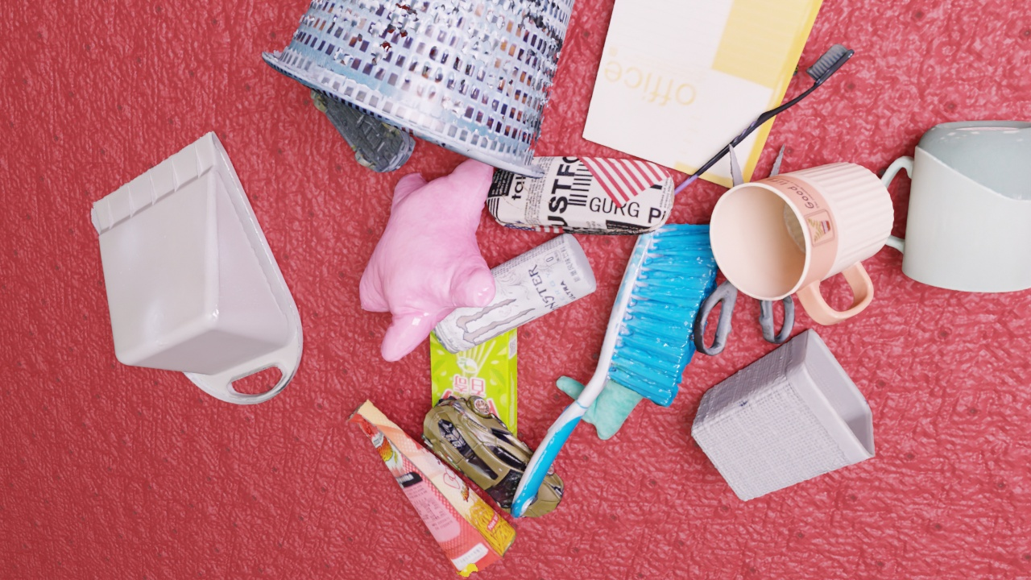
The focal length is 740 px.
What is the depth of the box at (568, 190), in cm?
62.1
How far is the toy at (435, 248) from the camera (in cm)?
64.8
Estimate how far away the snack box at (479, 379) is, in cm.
74.5
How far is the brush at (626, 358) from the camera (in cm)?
64.4
